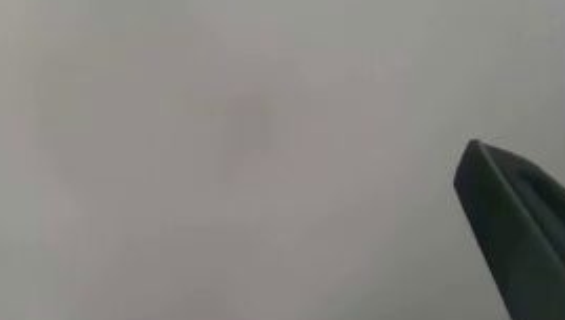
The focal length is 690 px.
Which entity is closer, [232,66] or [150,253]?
[232,66]

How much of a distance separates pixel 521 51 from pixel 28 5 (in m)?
0.202

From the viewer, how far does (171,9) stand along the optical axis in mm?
265

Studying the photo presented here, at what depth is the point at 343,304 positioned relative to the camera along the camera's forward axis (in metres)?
0.416

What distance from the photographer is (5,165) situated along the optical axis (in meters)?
0.306

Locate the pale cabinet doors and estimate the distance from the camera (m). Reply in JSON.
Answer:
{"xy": [221, 64], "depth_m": 0.286}

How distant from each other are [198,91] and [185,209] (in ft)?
0.243

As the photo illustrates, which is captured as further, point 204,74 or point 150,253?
point 150,253

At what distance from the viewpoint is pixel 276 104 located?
11.97 inches

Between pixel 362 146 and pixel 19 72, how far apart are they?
15.9cm

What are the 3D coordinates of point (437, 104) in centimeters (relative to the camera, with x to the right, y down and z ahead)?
(6.6, -2.4, 31.7)

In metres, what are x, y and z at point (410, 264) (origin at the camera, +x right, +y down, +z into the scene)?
(0.070, 0.058, 0.395)

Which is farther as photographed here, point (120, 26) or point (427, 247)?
point (427, 247)

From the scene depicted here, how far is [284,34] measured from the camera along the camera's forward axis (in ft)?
0.921

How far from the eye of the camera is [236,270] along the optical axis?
0.380 metres

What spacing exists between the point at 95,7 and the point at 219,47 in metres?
0.053

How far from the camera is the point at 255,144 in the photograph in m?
0.319

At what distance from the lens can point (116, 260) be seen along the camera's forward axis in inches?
14.28
